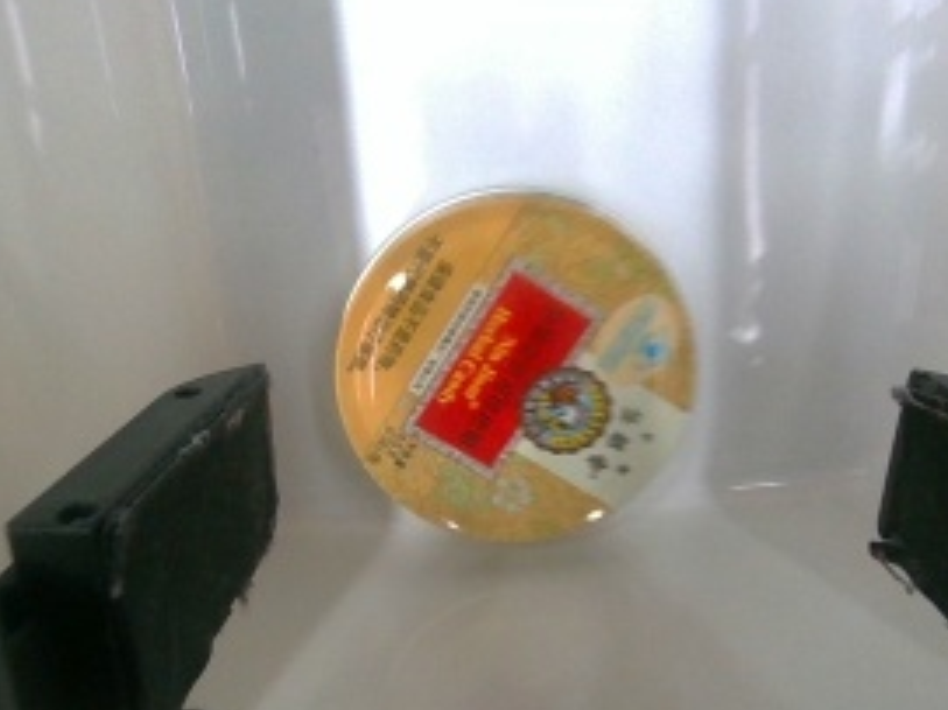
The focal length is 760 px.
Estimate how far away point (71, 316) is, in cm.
16.7
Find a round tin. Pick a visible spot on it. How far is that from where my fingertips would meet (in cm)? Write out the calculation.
Where the fingertips would meet: pixel (562, 418), depth: about 11.2 cm
Round tin: pixel (515, 365), depth: about 14.2 cm
Forward = object depth - fingertip depth = 14.2 - 11.2 = 3.0 cm
Right of the fingertips: about -0.6 cm
Down from the fingertips: about -0.8 cm
Distance = sqrt(forward^2 + right^2 + down^2) = sqrt(3.0^2 + (-0.6)^2 + (-0.8)^2) = 3.2 cm
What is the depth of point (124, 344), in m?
0.170
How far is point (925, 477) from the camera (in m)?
0.088
